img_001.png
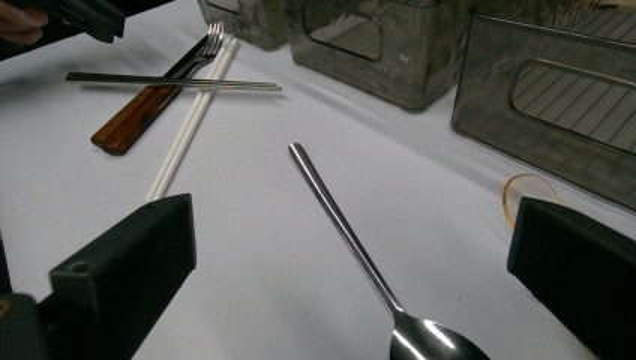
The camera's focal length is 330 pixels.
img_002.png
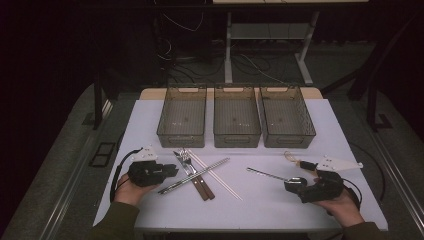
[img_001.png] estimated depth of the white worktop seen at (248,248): 7.1 inches
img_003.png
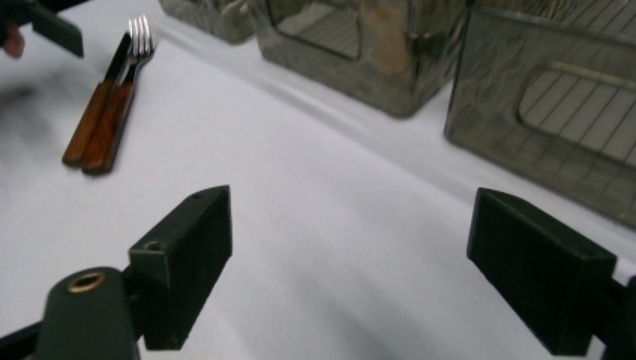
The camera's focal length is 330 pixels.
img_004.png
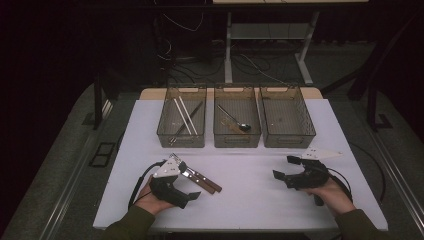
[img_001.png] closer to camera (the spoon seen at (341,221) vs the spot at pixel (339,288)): the spot at pixel (339,288)
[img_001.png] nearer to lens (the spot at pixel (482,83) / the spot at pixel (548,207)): the spot at pixel (548,207)
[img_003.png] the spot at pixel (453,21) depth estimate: 7.1 inches
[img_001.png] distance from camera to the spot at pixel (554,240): 2.9 inches
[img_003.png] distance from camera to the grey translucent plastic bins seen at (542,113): 7.5 inches
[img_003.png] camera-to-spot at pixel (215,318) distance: 5.6 inches
